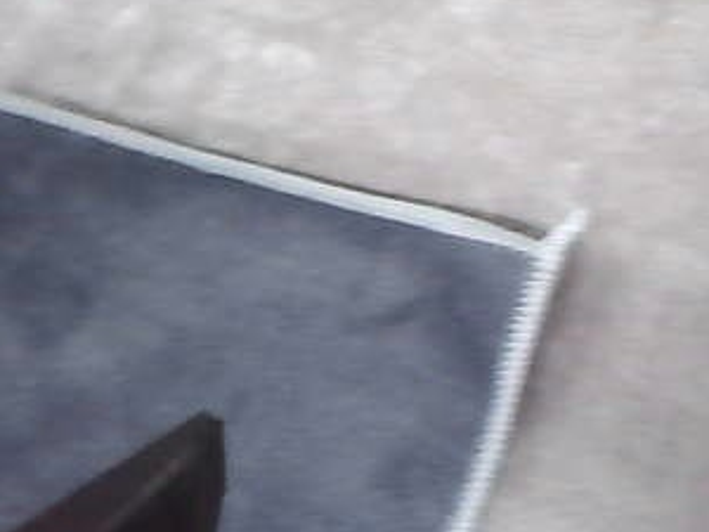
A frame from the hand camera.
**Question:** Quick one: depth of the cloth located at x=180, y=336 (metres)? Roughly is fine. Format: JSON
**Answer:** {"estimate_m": 0.35}

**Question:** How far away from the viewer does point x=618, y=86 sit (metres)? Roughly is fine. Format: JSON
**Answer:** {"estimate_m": 0.31}

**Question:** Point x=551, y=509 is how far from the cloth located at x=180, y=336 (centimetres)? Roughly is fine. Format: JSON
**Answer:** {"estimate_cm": 13}

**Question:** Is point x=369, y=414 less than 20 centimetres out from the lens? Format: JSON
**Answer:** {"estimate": false}

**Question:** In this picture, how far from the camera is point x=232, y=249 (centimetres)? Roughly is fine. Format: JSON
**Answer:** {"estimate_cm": 35}

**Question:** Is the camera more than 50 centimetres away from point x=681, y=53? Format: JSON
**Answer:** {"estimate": false}

